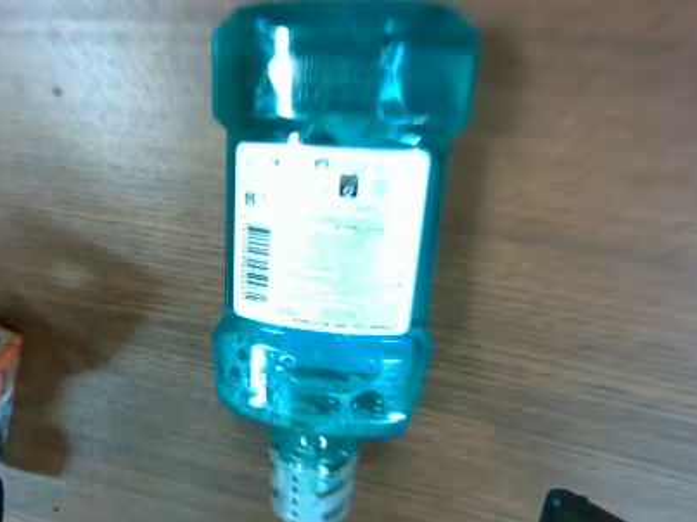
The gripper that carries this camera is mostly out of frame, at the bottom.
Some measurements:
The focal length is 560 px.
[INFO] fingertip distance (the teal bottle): 112 mm
